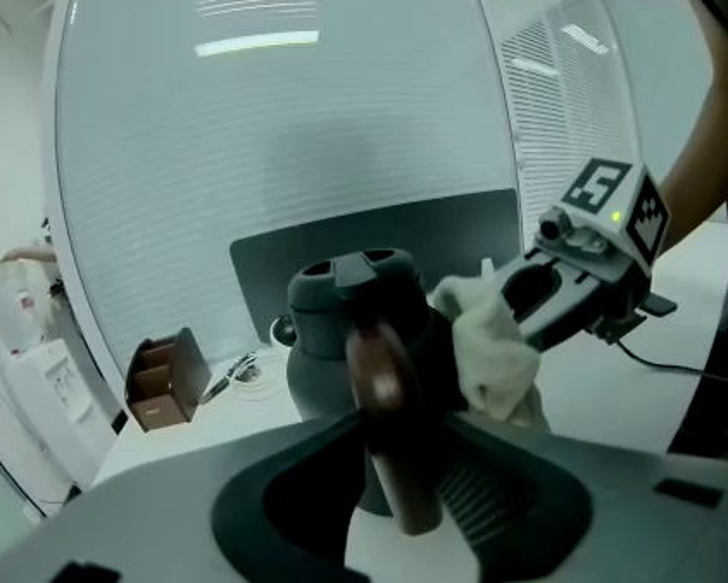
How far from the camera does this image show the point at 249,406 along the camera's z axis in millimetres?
410

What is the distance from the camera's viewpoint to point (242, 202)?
1.793 ft

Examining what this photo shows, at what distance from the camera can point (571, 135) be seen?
2.537ft

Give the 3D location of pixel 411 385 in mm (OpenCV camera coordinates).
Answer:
(18, 38, 100)

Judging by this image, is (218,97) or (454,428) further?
(218,97)

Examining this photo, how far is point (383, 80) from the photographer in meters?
0.56

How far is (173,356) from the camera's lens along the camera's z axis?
1.348 feet

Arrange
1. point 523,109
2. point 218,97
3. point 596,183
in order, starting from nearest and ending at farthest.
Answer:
point 596,183 → point 218,97 → point 523,109

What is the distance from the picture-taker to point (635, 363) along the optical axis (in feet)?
0.81

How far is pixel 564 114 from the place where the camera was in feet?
2.44

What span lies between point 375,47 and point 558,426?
87.1 centimetres

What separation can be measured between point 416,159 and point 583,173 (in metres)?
0.54

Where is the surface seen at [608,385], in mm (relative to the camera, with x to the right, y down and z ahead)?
(309, 126, 239)

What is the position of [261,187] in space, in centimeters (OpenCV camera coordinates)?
(-23.4, -23.2, 55.0)

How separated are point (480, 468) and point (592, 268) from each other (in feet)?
0.59

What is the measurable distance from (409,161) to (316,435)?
0.69 m

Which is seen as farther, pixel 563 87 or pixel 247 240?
pixel 563 87

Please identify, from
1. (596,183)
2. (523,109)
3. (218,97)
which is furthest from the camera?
(523,109)

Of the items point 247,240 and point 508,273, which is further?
point 247,240

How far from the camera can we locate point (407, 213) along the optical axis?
61.8 cm

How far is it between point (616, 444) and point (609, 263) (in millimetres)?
199

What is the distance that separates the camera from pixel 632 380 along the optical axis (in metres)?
0.23

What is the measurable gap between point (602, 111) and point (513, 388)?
1.61 m
